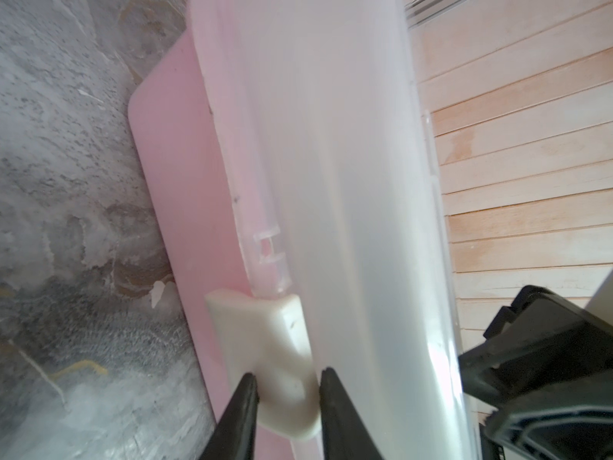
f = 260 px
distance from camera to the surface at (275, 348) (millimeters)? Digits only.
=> 81
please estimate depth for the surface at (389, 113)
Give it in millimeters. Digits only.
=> 63
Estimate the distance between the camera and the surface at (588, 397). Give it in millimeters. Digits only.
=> 110
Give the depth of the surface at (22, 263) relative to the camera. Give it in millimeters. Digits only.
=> 88
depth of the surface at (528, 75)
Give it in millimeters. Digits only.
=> 584
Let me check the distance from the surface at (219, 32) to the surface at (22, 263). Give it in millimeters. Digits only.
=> 104
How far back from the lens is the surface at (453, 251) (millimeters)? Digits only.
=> 689
